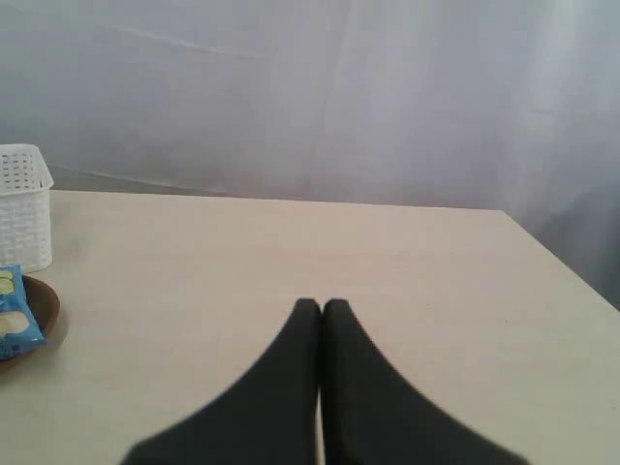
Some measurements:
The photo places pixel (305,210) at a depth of 26.9 inches.
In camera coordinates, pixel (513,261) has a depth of 24.2 inches.
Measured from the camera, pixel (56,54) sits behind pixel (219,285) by 12.8 inches.
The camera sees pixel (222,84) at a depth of 33.5 inches.
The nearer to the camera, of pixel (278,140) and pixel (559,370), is pixel (559,370).
